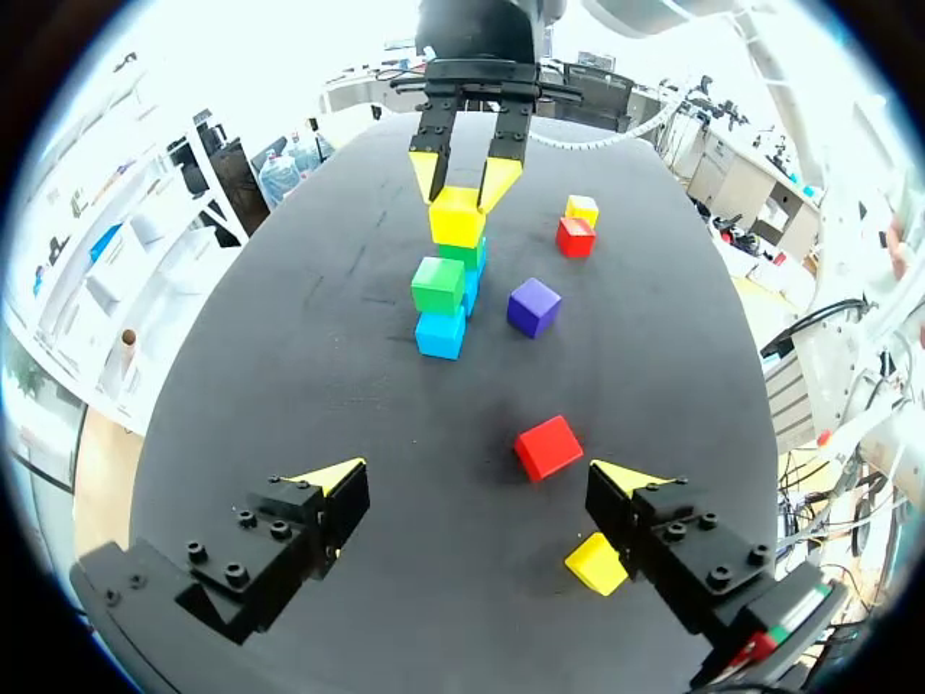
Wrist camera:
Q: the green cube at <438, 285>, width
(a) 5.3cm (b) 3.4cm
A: b
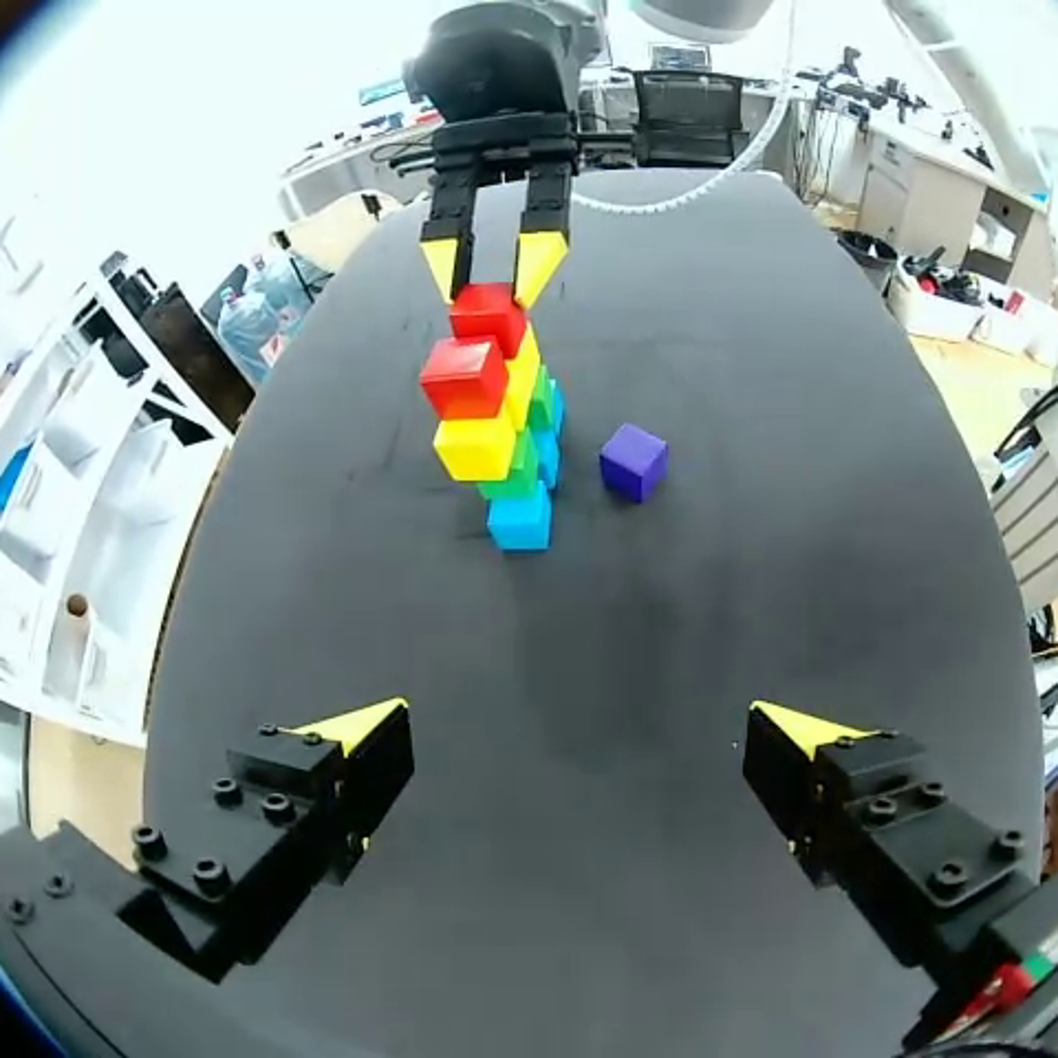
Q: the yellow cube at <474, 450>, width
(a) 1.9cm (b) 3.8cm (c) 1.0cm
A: b
